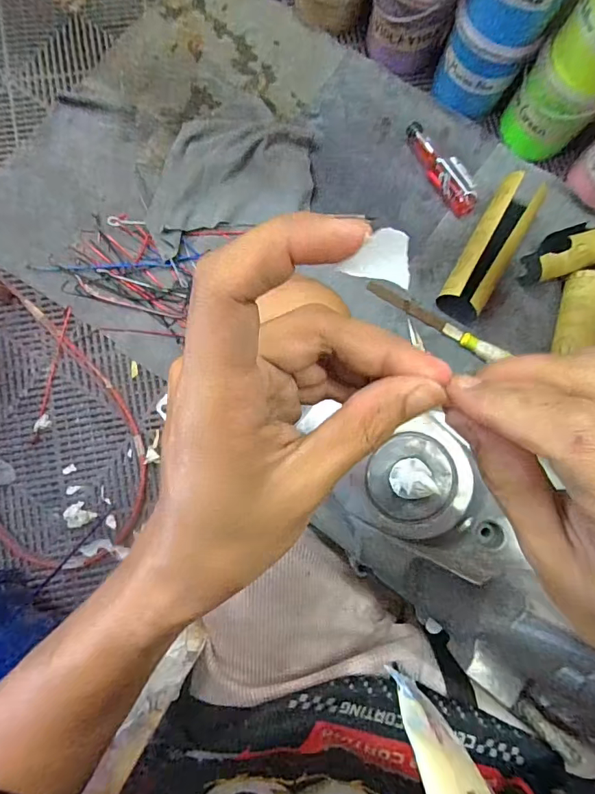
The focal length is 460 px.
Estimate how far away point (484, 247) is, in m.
0.814
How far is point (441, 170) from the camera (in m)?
0.870
